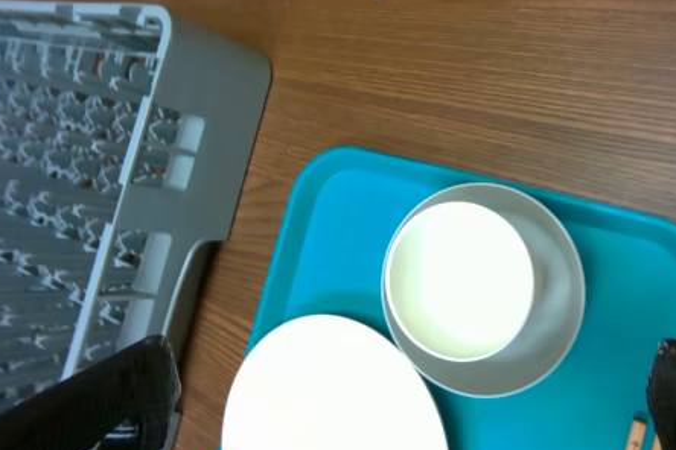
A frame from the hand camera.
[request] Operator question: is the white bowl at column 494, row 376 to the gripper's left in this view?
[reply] Nope
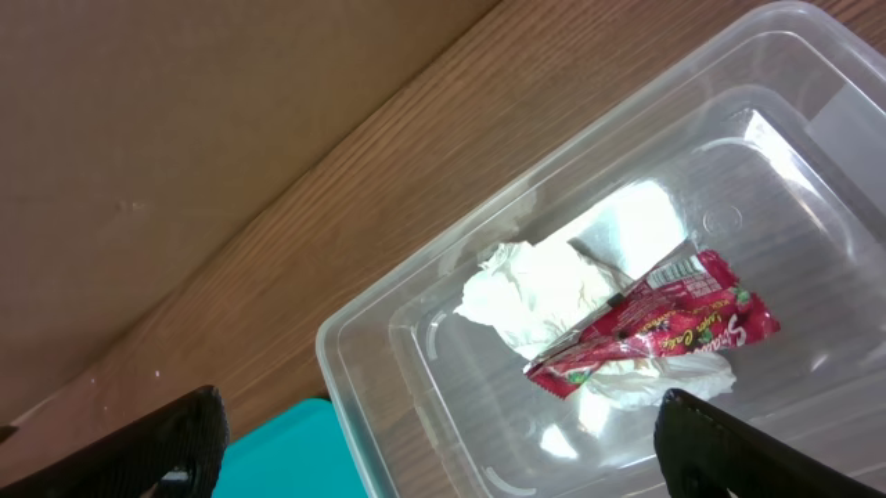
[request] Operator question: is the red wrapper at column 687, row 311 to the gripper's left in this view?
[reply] Nope
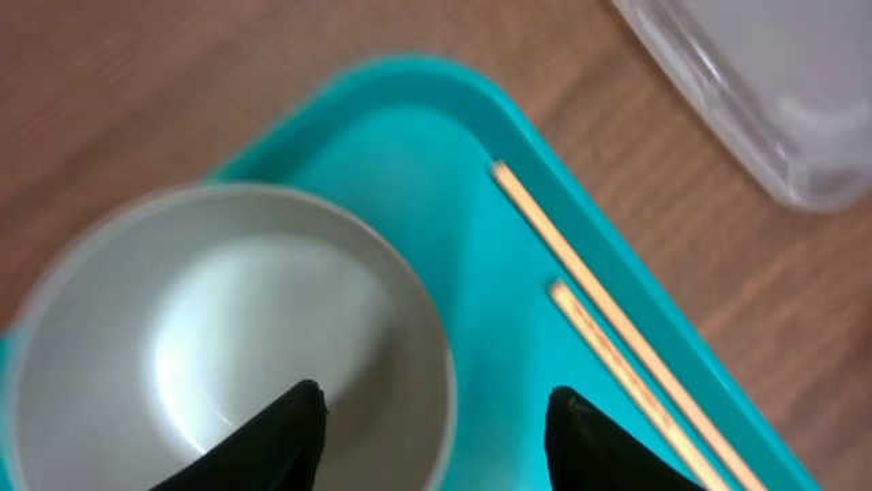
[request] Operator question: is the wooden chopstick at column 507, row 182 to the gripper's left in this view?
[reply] Nope
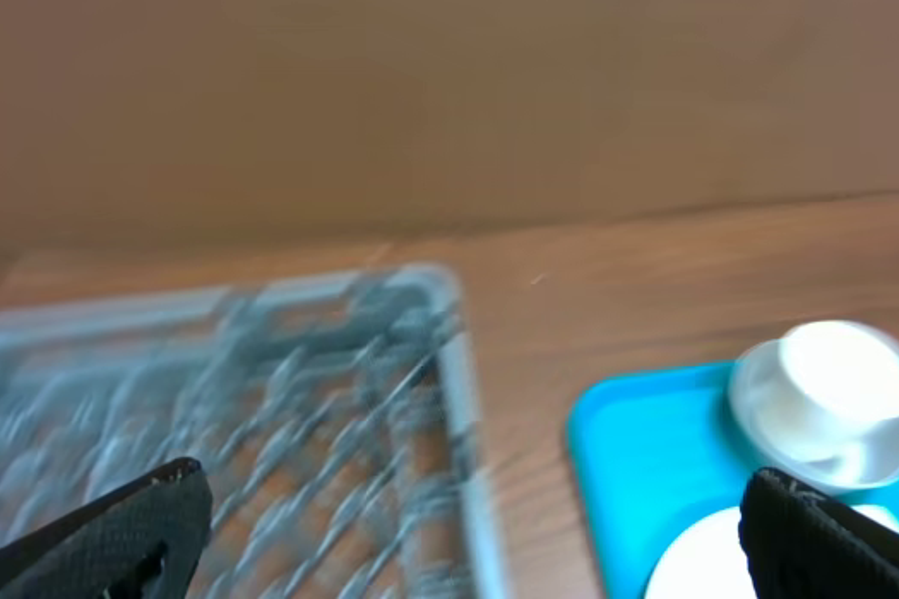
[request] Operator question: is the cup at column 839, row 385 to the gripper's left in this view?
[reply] Nope
